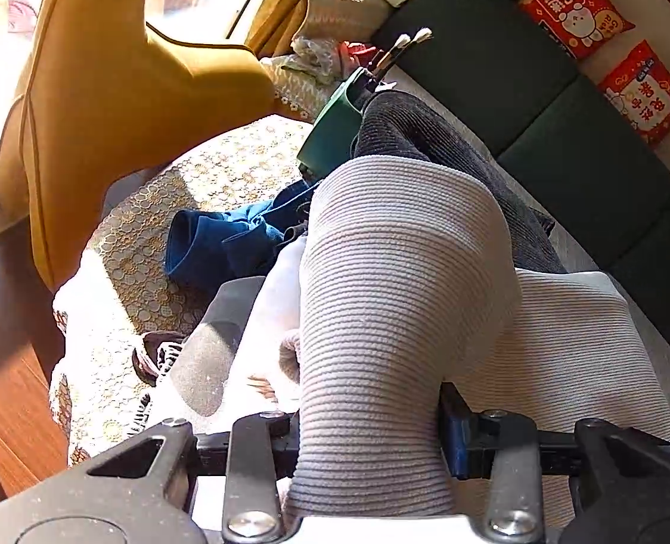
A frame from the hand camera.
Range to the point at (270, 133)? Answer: 66.9 cm.
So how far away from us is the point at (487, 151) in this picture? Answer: 145.0 cm.
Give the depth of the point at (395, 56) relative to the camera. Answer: 64.6 cm.
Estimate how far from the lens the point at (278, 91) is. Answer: 103.7 cm.
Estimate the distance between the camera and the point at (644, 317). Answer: 146.5 cm.
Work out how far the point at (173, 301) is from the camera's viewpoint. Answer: 40.9 cm.
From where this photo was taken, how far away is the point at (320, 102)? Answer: 101.9 cm.
